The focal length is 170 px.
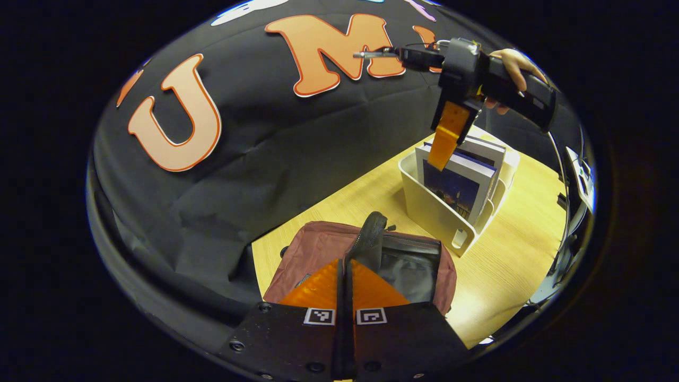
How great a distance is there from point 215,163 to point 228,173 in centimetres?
5.0

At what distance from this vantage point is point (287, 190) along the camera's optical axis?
51.7 cm

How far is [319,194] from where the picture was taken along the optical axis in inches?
23.57

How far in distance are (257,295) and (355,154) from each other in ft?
2.232

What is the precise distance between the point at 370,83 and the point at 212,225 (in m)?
0.690

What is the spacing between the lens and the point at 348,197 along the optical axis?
23.76 inches

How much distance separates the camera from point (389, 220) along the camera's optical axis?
0.488m

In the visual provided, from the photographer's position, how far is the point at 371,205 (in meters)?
0.551

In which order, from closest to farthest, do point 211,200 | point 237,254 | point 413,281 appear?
point 413,281
point 211,200
point 237,254

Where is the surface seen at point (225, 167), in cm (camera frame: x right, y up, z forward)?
(-28.7, 7.7, 36.3)

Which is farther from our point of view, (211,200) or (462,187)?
(211,200)

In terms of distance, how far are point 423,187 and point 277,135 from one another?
37.2 cm

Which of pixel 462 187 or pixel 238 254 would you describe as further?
pixel 238 254

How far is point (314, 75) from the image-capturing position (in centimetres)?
30.8

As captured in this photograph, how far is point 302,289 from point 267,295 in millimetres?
309

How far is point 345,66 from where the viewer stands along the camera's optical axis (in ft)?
1.030

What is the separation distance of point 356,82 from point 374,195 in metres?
0.415

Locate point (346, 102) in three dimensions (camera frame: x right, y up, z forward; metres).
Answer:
(0.024, 0.285, 0.404)

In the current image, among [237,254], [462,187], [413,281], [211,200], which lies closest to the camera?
[462,187]

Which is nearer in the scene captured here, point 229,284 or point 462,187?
point 462,187

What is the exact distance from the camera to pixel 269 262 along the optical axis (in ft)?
1.618

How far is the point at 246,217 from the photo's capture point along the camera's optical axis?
19.47 inches

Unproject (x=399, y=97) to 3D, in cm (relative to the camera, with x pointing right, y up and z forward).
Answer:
(21.0, 36.9, 46.1)
